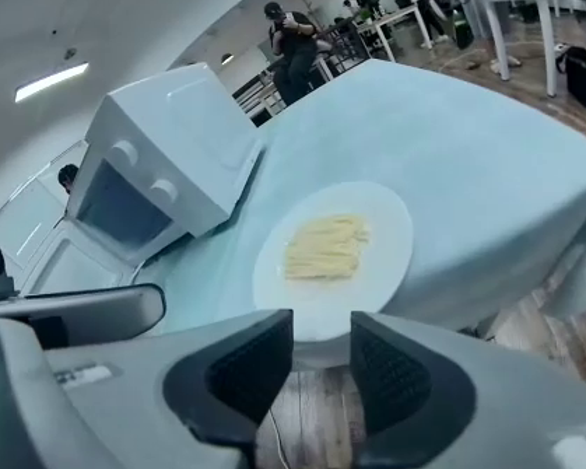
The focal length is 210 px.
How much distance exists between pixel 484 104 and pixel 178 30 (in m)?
4.246

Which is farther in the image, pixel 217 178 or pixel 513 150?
pixel 217 178

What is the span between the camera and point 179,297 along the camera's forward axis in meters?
0.304

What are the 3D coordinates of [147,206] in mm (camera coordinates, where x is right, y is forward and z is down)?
(-459, 603, -75)

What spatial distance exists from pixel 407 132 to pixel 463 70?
2.393 metres

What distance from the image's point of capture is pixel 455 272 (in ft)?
0.356

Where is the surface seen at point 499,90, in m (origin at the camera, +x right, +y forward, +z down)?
(1.570, 0.909, -1.065)

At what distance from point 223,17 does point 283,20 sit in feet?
5.034

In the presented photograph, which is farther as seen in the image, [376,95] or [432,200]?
[376,95]

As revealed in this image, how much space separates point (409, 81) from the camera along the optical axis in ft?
0.932

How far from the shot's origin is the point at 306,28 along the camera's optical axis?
1710mm

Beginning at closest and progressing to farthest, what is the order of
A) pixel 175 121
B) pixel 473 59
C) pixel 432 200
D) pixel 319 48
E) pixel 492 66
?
pixel 432 200 → pixel 175 121 → pixel 492 66 → pixel 473 59 → pixel 319 48

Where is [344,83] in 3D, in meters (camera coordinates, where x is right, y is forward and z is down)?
(0.145, 0.512, -0.447)

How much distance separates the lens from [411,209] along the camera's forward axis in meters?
0.149

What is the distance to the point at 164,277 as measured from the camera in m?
0.393

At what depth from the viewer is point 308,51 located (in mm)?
1865

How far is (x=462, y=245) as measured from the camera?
0.109 metres

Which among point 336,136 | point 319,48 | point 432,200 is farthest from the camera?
point 319,48

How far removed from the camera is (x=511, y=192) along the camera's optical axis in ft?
0.320

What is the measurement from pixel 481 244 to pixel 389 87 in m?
0.367

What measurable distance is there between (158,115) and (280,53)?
104.99 inches

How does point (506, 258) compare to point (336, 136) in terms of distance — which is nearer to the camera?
point (506, 258)

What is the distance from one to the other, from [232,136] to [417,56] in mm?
3508
